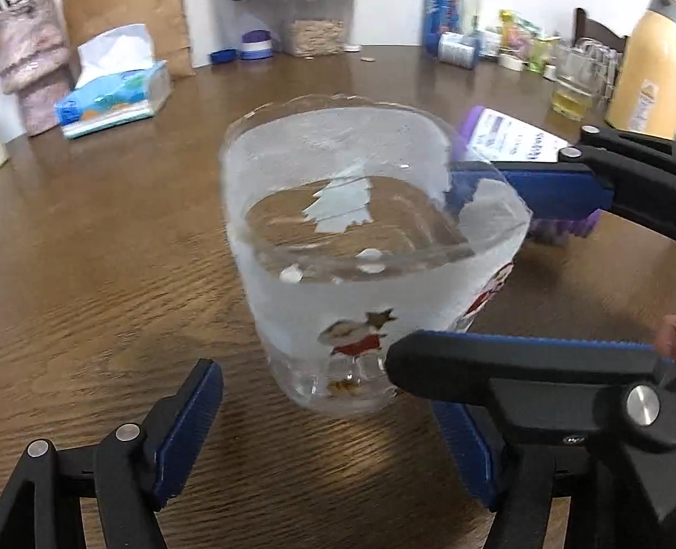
[INFO] depth to the spot at [401, 422]: 5 in
[INFO] Euclidean the spot at [244, 525]–the spot at [423, 429]: 3 in
[INFO] farther target (the spot at [311, 521], the spot at [423, 429]): the spot at [423, 429]
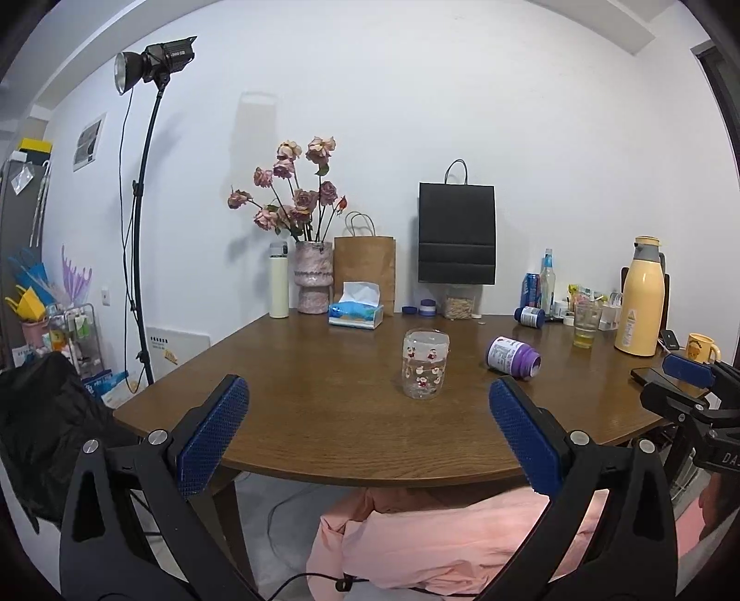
[INFO] depth to the spot at [296, 85]: 36 in
[INFO] Euclidean the spot at [568, 207]–the spot at [172, 364]: 75 in
[INFO] farther target (the spot at [308, 347], the spot at [568, 207]): the spot at [568, 207]
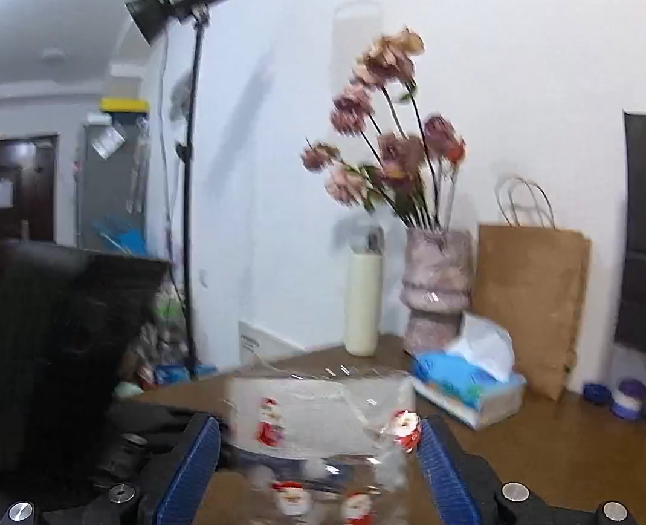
[INFO] depth to the spot at [225, 18]: 58 in
[INFO] Euclidean the spot at [206, 268]–the spot at [77, 46]: 106 in
[INFO] farther target (the spot at [275, 233], the spot at [205, 359]): the spot at [205, 359]
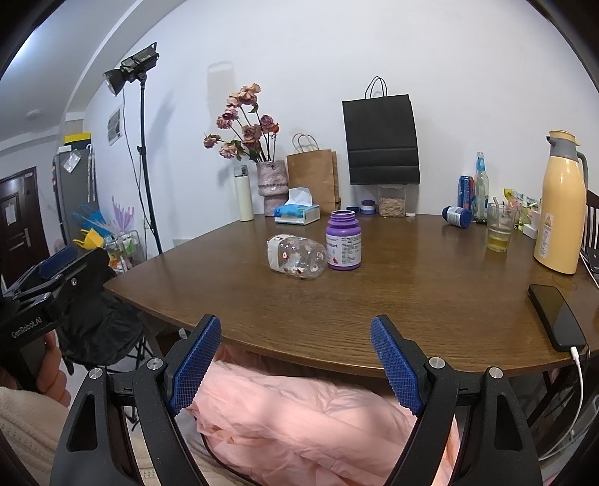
[INFO] depth to the spot at [389, 142]: 26 in
[INFO] Euclidean the spot at [384, 271]–the spot at [417, 323]: 6 in
[INFO] farther target (the spot at [229, 211], the spot at [384, 271]): the spot at [229, 211]
